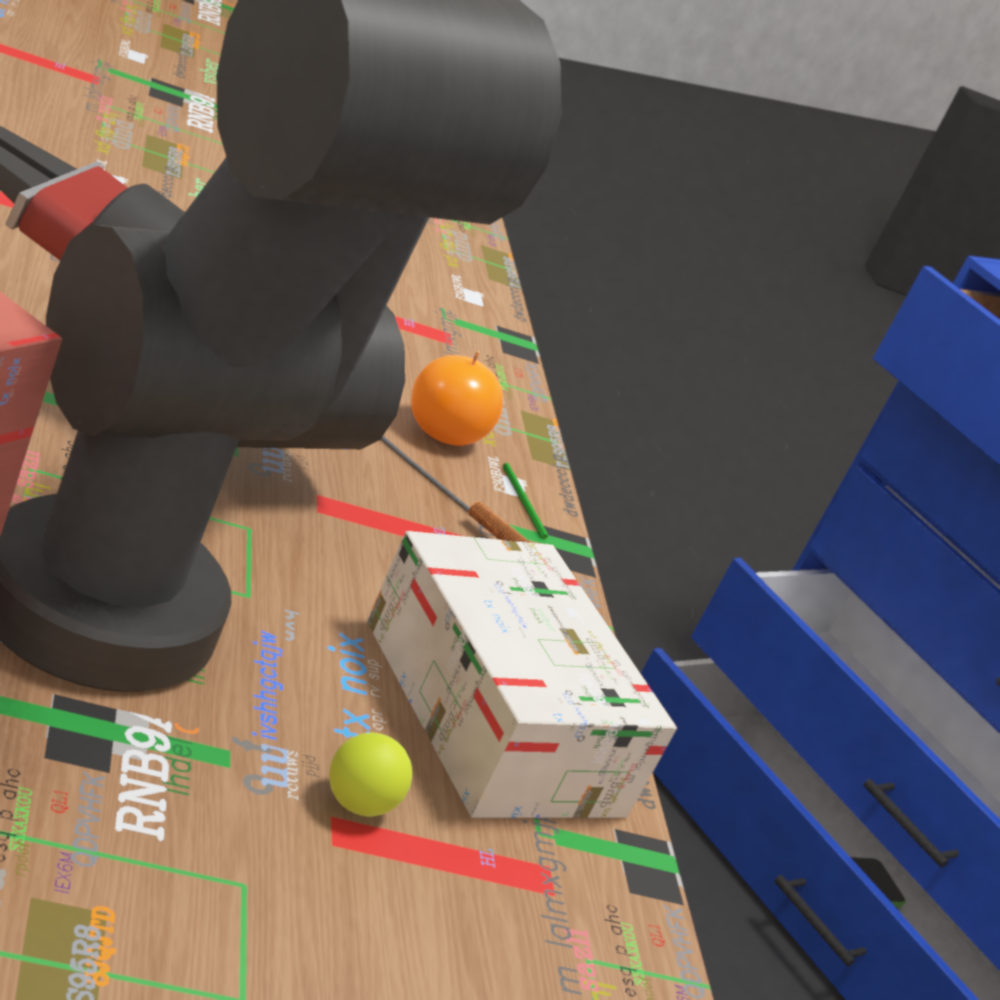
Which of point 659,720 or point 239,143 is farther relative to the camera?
point 659,720

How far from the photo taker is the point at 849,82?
5.327 meters

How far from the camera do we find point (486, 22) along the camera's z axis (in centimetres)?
73.5

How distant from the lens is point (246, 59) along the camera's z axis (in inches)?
29.11

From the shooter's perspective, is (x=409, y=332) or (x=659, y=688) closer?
(x=409, y=332)

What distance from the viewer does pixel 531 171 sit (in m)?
0.755

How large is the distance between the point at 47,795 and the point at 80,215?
383 mm

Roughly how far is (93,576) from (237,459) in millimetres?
252

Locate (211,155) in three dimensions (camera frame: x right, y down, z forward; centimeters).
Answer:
(-23.8, -28.4, 153.6)

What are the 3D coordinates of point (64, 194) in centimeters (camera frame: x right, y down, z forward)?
(-25.2, -17.7, 107.6)

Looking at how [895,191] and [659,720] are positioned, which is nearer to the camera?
[659,720]

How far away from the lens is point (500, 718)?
915 mm

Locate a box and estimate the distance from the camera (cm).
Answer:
(517, 679), 93.2 cm

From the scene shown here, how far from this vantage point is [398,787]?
882 millimetres

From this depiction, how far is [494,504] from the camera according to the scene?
121.8 cm

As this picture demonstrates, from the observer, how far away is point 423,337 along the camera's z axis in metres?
1.395

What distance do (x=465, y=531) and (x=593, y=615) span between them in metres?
0.179

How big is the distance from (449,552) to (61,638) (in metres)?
0.225
